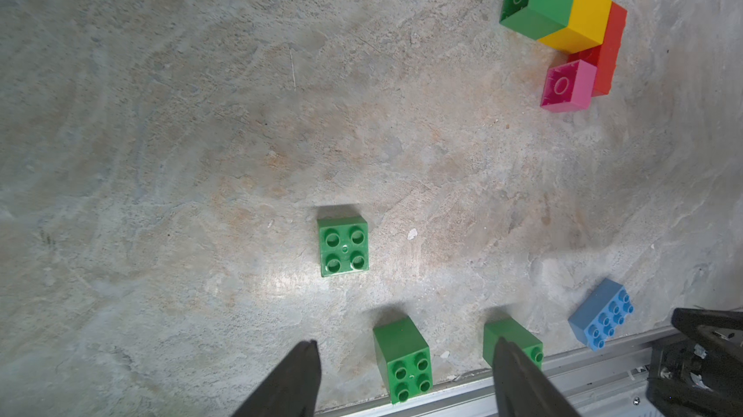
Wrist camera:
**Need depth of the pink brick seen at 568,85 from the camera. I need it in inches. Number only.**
9.3

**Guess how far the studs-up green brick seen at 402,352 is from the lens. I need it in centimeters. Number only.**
20.3

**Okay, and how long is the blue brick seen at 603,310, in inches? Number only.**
2.7

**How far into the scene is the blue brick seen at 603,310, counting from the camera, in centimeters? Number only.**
29.8

